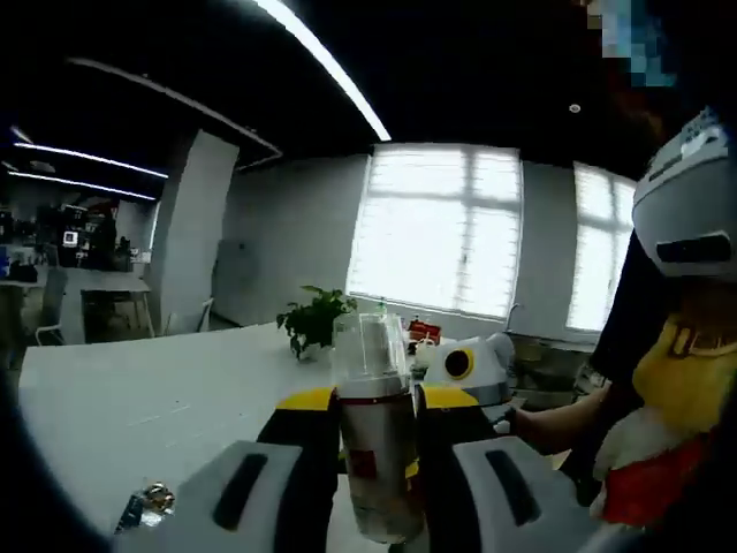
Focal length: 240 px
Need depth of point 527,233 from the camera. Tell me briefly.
From where the picture was taken, point 527,233 is about 208 centimeters away.
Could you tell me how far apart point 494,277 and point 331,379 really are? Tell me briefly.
In the real scene, point 494,277 and point 331,379 are separated by 197 centimeters, point to point.
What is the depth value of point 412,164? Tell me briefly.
Point 412,164 appears at a camera distance of 256 centimeters.
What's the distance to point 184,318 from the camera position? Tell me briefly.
The depth of point 184,318 is 102 centimeters.
